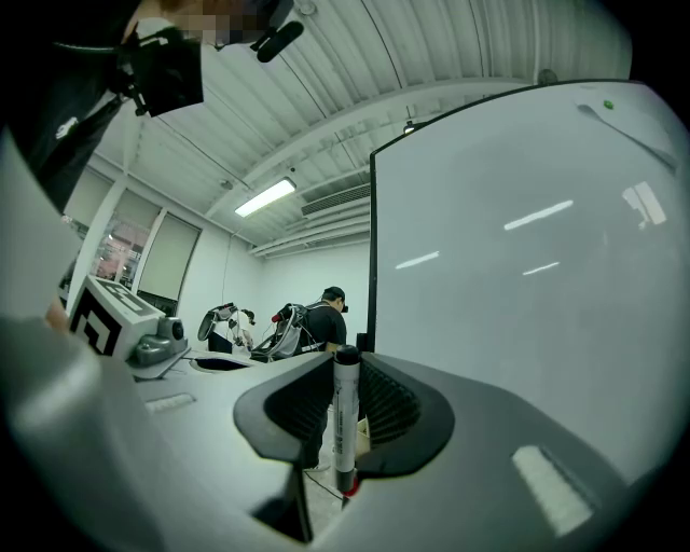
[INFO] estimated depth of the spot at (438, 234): 0.27m.
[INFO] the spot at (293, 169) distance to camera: 1.73m.
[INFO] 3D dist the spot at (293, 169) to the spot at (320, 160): 0.37m.
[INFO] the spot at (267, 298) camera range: 3.27m.
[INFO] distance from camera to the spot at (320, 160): 1.61m.
